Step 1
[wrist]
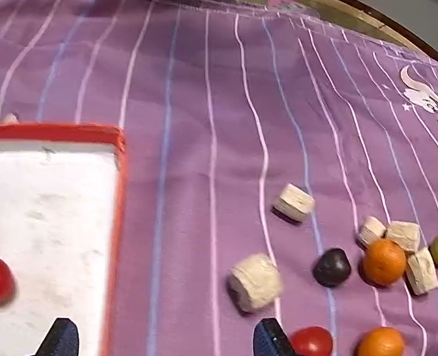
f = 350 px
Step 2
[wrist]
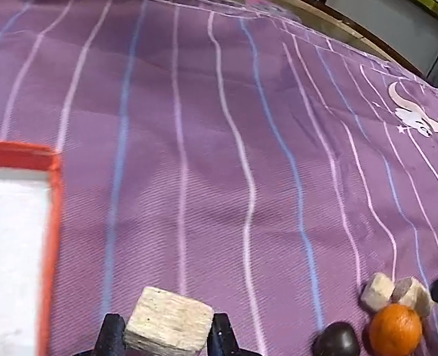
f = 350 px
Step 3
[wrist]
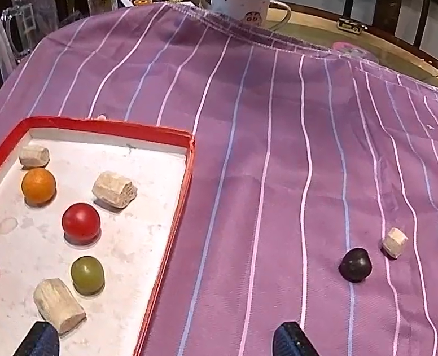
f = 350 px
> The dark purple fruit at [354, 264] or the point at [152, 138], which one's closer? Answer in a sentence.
In the depth comparison of the point at [152, 138] and the dark purple fruit at [354, 264], the closer one is the dark purple fruit at [354, 264].
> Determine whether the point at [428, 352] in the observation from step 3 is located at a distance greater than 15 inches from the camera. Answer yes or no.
No
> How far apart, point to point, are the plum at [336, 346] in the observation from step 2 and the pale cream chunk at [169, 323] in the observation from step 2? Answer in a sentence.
A string stretched from the plum at [336, 346] in the observation from step 2 to the pale cream chunk at [169, 323] in the observation from step 2 would measure 4.5 inches.
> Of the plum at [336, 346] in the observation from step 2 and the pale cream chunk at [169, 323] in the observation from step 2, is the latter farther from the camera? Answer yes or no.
No
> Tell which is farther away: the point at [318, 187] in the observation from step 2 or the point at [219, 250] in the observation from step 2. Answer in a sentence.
Of the point at [318, 187] in the observation from step 2 and the point at [219, 250] in the observation from step 2, the more remote from the camera is the point at [318, 187] in the observation from step 2.
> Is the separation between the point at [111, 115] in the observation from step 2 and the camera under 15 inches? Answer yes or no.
Yes
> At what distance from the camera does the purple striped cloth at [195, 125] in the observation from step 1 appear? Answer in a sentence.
The range from the camera to the purple striped cloth at [195, 125] in the observation from step 1 is 12.5 inches.
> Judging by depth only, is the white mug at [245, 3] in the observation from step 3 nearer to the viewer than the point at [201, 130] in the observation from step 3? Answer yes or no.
No
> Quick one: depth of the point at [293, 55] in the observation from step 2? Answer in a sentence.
Along the camera's viewing axis, the point at [293, 55] in the observation from step 2 is 16.3 inches out.
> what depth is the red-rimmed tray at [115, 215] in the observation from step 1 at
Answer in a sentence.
The red-rimmed tray at [115, 215] in the observation from step 1 has a depth from the camera of 8.5 inches.
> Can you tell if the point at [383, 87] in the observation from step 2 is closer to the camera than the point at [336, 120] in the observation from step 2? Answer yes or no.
No
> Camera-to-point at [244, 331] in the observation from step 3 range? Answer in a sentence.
The depth of the point at [244, 331] in the observation from step 3 is 9.3 inches.
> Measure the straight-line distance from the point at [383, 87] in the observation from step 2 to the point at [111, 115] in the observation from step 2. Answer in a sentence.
A straight line from the point at [383, 87] in the observation from step 2 to the point at [111, 115] in the observation from step 2 would be 16.9 inches long.
